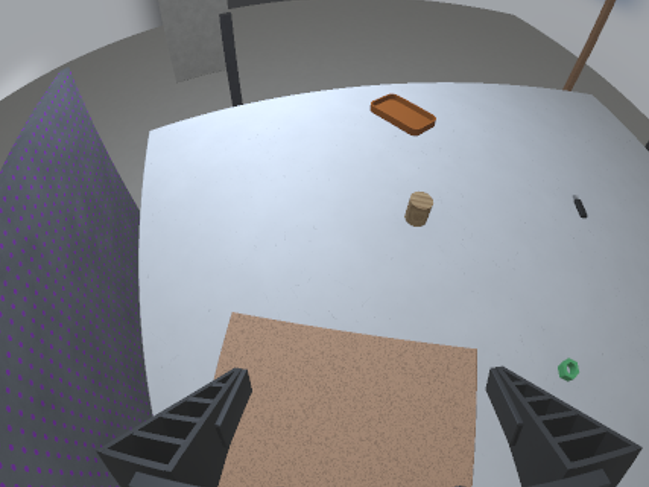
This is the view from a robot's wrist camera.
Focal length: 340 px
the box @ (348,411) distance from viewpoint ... 25.6cm
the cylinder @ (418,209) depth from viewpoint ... 43.8cm
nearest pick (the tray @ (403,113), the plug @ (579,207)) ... the plug
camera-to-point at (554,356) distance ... 34.9cm
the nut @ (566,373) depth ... 32.2cm
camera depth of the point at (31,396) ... 23.8cm
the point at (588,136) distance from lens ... 66.5cm
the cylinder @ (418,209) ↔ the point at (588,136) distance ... 64.6cm
